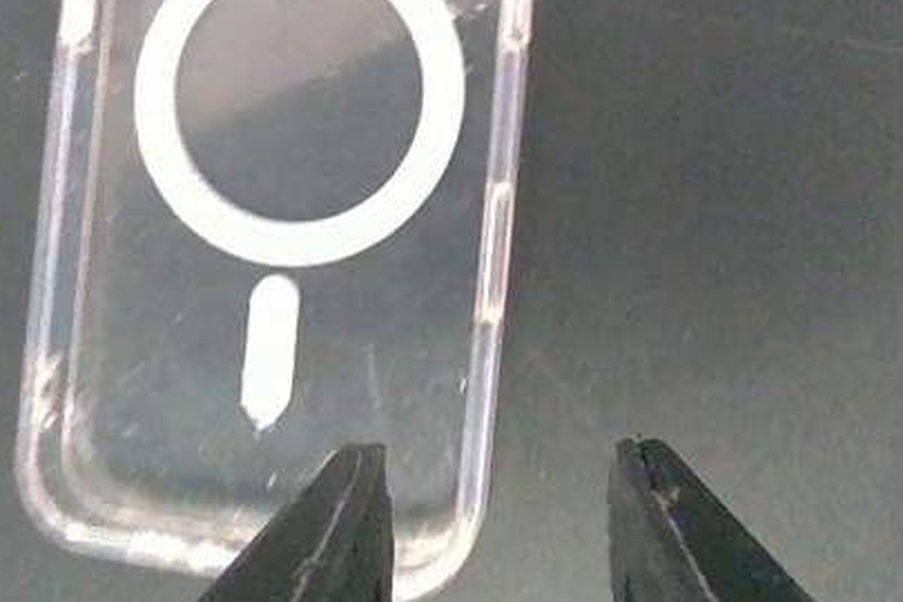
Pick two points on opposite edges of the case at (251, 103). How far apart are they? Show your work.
Actual size ≈ 8.2 cm
Endpoints: (54, 85), (518, 129)
Size in the image = sqrt((518 - 54)^2 + (129 - 85)^2) = 466 px
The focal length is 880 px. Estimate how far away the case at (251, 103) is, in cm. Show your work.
Depth = focal length * actual size / size in the image = 880 * 8.2 / 466 = 15.5 cm
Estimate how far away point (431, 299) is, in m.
0.141
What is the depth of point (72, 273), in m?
0.151
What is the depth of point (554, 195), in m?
0.139
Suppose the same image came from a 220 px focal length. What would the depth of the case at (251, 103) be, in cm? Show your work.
Depth = focal length * actual size / size in the image = 220 * 8.2 / 466 = 3.9 cm
